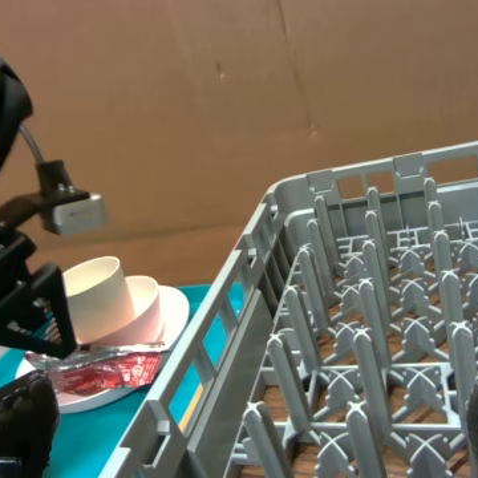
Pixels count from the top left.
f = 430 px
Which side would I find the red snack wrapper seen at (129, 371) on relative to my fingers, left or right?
left
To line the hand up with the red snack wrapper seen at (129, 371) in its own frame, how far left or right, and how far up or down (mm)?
120 mm left and 201 mm down
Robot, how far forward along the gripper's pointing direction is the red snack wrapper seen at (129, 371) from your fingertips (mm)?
231 mm
